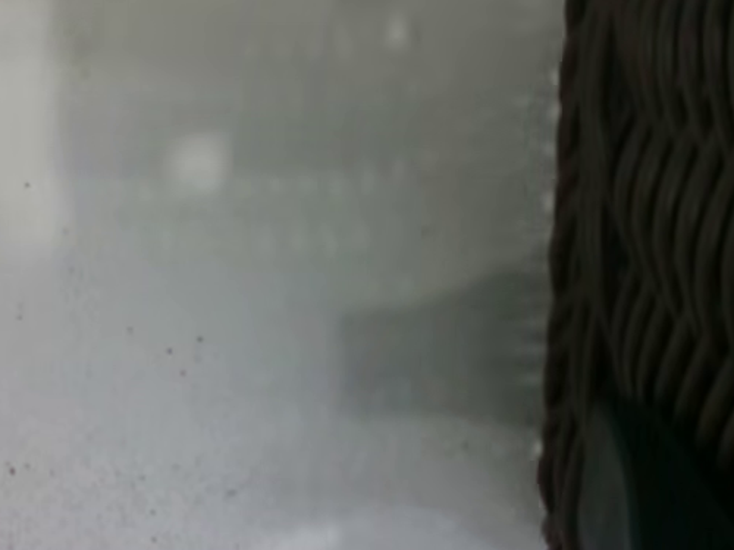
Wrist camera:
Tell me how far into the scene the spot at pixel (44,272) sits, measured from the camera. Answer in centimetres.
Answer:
15 cm
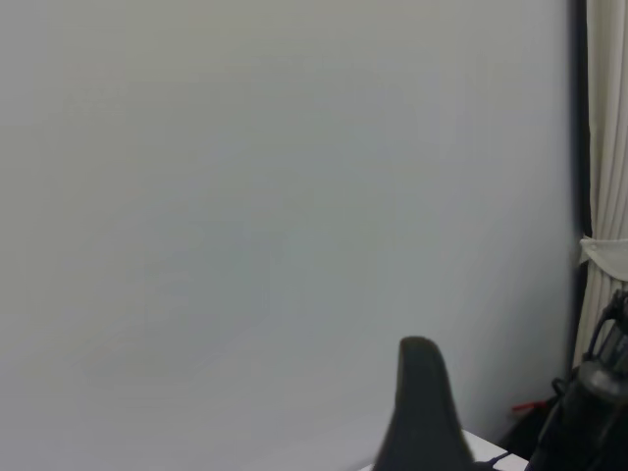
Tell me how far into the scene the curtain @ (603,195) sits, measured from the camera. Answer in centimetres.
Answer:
105 cm
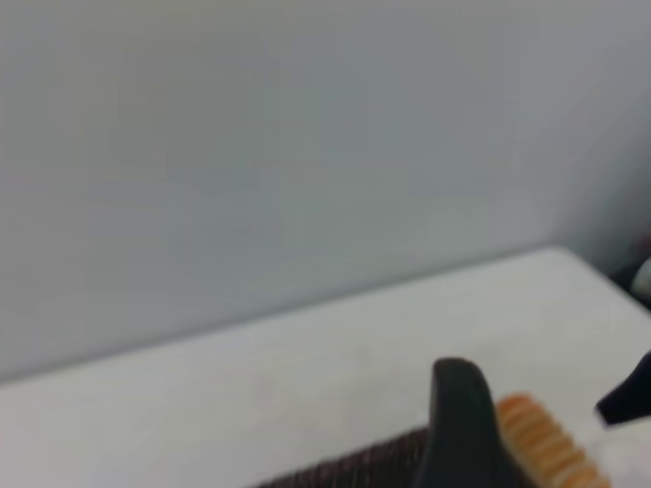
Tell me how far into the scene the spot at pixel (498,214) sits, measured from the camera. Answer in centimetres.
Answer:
91 cm
